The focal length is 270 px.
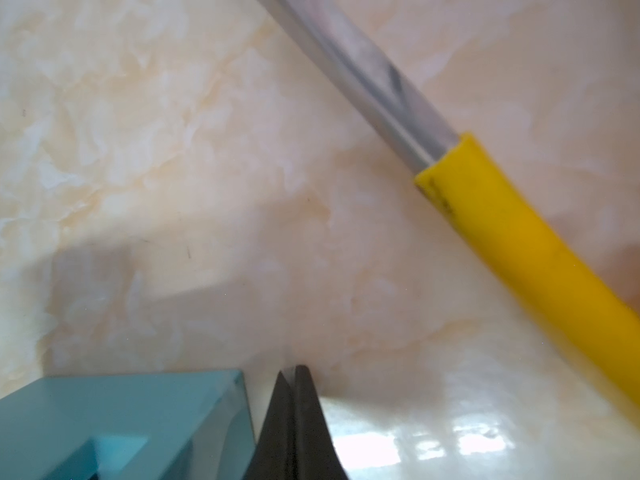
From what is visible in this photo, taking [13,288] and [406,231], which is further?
[13,288]

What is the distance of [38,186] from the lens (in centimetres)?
11.4

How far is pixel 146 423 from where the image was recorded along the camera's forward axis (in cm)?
8.0

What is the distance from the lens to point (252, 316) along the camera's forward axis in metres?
0.101

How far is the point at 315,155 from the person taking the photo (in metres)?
0.091

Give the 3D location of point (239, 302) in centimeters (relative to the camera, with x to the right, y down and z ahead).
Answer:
(-3.1, 2.2, 10.2)

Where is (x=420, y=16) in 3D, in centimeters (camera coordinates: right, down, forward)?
(2.9, -6.1, 8.0)

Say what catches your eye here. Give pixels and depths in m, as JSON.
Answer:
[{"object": "teal tape dispenser", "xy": [88, 424], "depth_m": 0.081}]

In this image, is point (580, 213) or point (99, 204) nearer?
point (580, 213)

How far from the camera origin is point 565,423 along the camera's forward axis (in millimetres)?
87

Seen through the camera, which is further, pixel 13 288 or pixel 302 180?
pixel 13 288

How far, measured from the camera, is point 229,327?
0.103m

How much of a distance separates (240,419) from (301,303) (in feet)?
0.154

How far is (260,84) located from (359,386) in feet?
0.343

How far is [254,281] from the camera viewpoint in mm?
100

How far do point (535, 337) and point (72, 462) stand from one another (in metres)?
0.135

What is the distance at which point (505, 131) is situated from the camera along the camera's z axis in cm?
8.0
